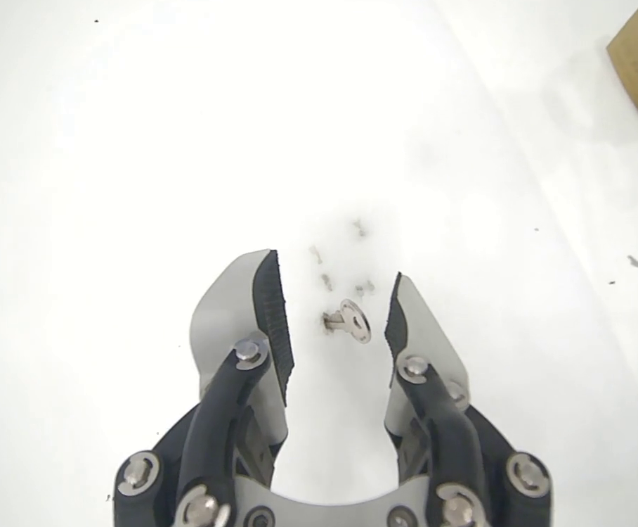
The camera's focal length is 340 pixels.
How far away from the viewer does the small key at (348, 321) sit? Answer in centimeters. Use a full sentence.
From the lens, the small key at (348, 321) is about 14.9 cm away.
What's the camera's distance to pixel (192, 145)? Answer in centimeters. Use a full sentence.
Pixel (192, 145) lies at roughly 18.1 cm from the camera.
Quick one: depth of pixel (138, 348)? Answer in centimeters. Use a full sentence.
Judging by eye, pixel (138, 348) is 18.3 cm from the camera.
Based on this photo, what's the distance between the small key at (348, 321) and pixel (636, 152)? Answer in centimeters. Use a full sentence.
The small key at (348, 321) and pixel (636, 152) are 14.4 cm apart.
